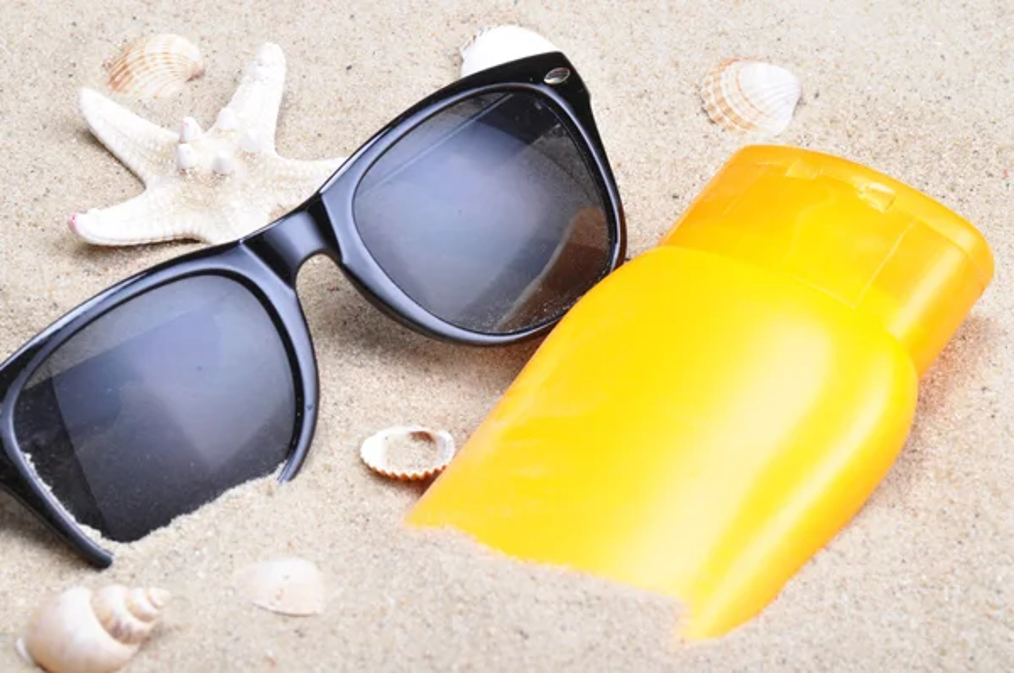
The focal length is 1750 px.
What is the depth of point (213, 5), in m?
0.456
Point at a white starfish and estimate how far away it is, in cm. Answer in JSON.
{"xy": [201, 168], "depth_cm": 40.3}
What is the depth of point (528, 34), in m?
0.443
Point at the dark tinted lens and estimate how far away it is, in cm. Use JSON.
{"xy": [159, 408], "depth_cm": 34.6}
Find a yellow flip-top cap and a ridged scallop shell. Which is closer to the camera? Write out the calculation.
Yellow flip-top cap: pixel (845, 240), depth ≈ 32.9 cm
Ridged scallop shell: pixel (751, 97), depth ≈ 42.4 cm
Compare the depths: 32.9 < 42.4
Answer: yellow flip-top cap
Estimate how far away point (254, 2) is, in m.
0.455
